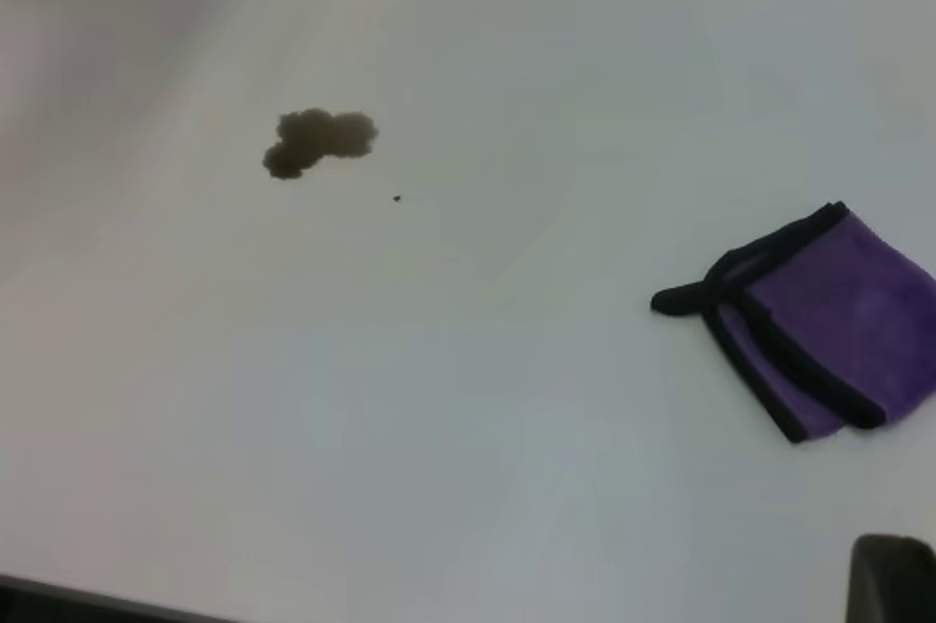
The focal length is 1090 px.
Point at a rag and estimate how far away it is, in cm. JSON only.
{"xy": [839, 319], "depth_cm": 54.9}
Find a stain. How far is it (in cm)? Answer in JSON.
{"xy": [319, 139], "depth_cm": 62.1}
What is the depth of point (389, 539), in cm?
49.2
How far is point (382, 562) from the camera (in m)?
0.486
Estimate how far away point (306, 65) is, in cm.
65.2
